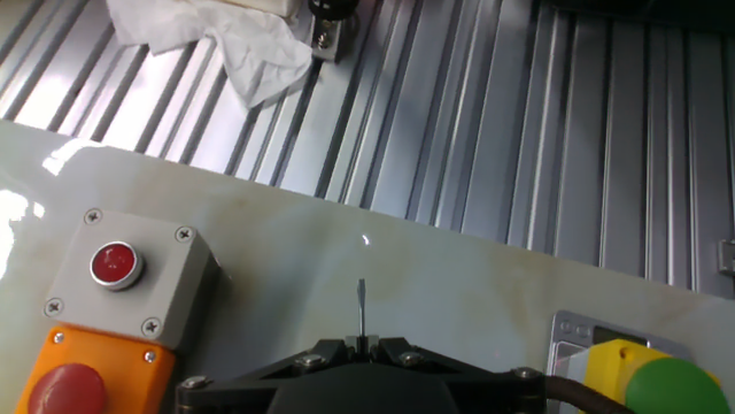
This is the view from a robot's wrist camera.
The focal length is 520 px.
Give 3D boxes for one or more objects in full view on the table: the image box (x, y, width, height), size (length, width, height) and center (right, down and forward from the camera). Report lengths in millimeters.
1. gray electronic device: [44, 209, 175, 144], [72, 71, 93], [-150, 52, 347] mm

